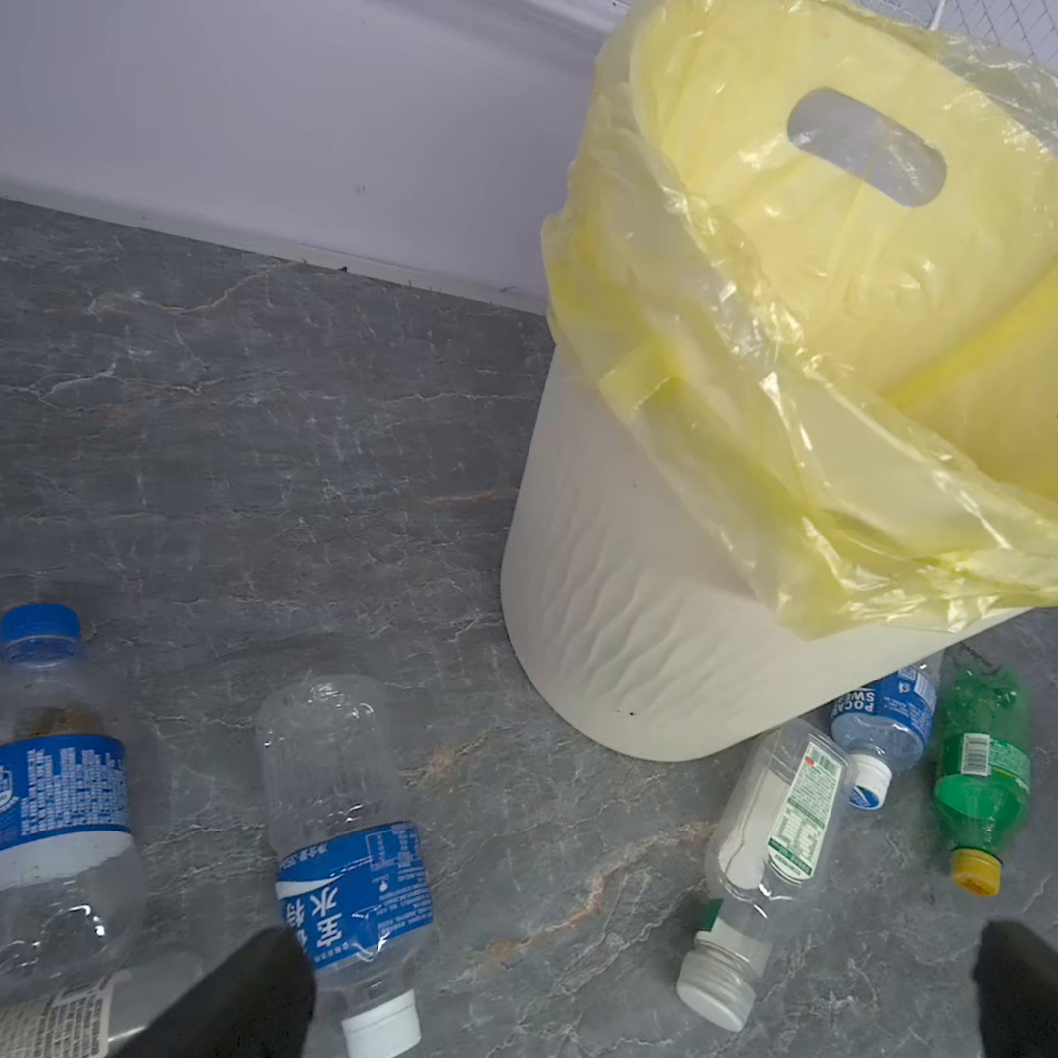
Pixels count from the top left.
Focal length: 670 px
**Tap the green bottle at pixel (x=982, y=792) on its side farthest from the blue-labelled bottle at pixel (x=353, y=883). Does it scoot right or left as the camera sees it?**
left

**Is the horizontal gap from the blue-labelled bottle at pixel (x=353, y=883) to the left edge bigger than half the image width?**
no

